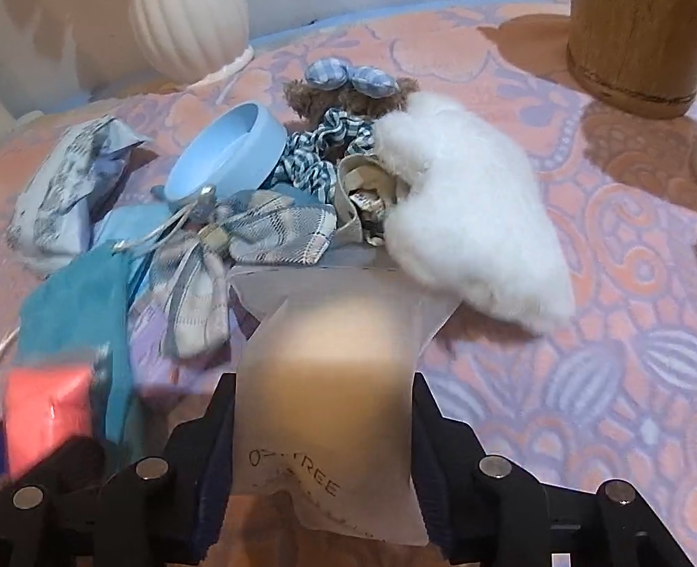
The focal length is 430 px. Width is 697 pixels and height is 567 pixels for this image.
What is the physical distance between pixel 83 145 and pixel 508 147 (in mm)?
221

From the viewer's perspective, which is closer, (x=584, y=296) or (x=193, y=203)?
(x=584, y=296)

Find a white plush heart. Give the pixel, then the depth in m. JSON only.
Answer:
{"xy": [466, 213], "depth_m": 0.125}

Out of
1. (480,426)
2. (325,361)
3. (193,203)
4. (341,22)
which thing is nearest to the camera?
(325,361)

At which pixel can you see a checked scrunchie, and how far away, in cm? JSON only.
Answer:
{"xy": [323, 150], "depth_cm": 19.5}

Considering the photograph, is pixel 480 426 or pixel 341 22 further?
pixel 341 22

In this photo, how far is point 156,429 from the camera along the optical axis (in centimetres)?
15.4

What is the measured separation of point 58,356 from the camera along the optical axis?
6.47 inches

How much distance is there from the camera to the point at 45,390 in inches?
4.83

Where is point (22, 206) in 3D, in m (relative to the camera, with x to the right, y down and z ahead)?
(-0.189, -0.044, 0.196)

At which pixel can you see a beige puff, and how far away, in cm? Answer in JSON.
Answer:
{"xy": [330, 395], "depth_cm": 10.3}

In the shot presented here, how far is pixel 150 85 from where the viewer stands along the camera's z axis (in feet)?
1.096

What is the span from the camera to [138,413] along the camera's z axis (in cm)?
14.6

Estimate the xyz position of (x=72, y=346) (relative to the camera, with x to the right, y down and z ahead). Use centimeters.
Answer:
(-12.2, 2.9, 16.2)

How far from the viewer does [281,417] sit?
0.334ft

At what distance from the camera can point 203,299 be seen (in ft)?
0.479

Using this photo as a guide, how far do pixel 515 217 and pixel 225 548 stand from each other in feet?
0.490

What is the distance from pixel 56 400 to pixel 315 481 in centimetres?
9.7

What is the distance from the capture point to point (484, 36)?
0.251 meters

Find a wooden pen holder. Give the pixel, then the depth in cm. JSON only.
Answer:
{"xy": [641, 10], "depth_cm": 14.5}

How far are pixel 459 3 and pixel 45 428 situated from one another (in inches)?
16.36

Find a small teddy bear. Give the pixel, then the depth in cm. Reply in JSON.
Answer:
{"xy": [348, 87], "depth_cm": 18.3}
